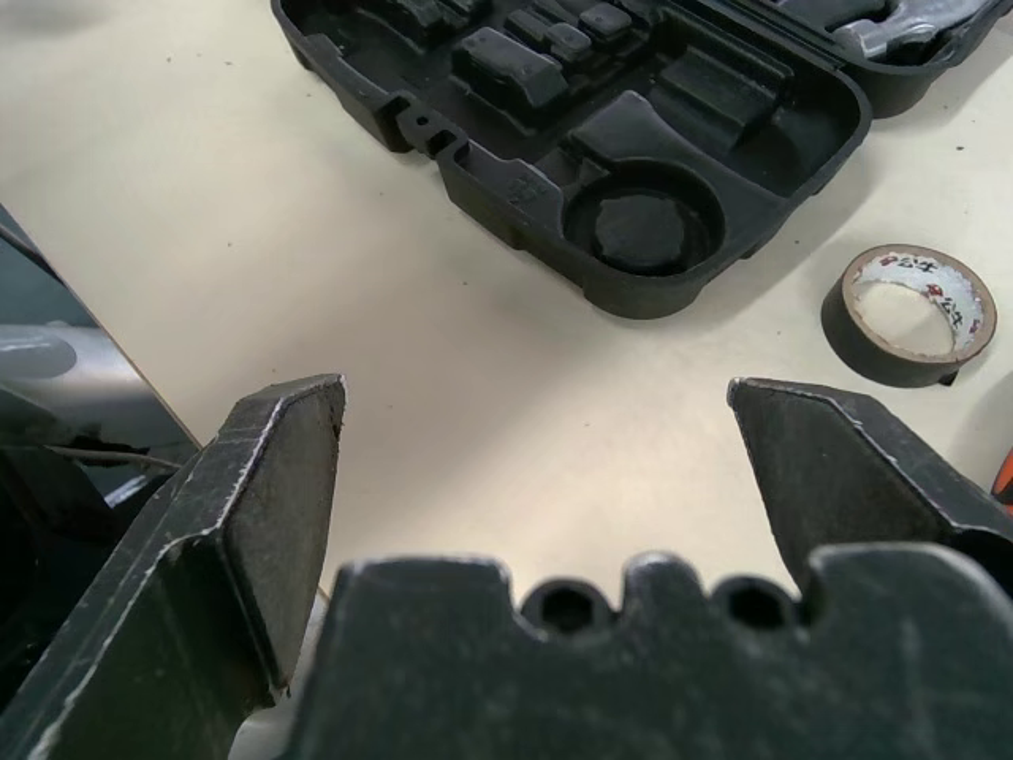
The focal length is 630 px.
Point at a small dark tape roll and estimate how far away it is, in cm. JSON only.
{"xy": [915, 268], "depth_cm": 22.8}
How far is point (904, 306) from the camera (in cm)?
23.1
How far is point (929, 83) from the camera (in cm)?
25.8
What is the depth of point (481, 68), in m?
0.268
